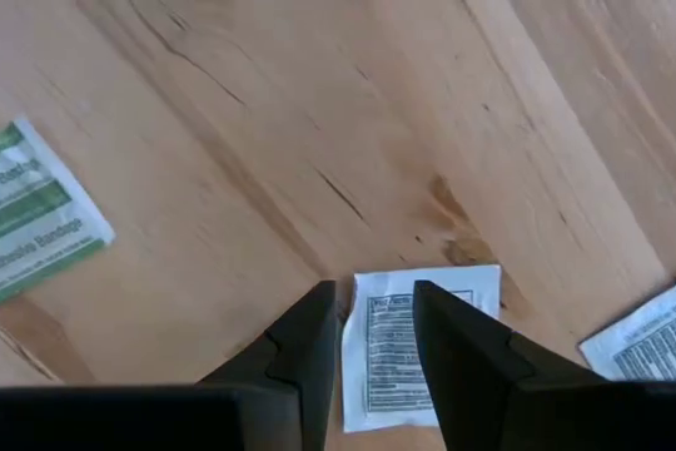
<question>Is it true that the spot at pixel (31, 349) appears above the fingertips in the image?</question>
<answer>no</answer>
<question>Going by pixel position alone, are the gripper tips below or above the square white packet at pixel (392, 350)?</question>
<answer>above</answer>
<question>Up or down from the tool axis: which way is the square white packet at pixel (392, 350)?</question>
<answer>down</answer>
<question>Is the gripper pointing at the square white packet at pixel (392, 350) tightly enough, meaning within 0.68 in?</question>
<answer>no</answer>
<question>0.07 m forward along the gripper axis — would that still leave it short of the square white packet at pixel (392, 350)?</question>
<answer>no</answer>
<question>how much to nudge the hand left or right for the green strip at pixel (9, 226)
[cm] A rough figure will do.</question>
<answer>12 cm left</answer>
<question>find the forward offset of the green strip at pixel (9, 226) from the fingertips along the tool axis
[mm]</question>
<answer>23 mm</answer>
